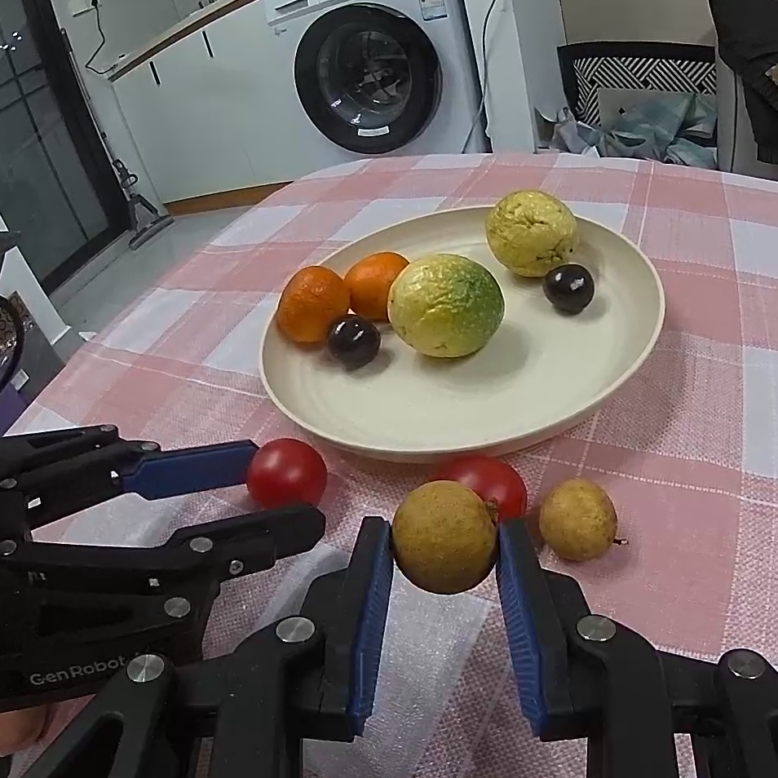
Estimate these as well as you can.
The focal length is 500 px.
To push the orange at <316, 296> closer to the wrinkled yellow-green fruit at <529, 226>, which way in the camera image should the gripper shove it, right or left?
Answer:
Right.
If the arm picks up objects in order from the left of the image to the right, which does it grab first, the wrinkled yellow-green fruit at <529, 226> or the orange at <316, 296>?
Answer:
The orange.
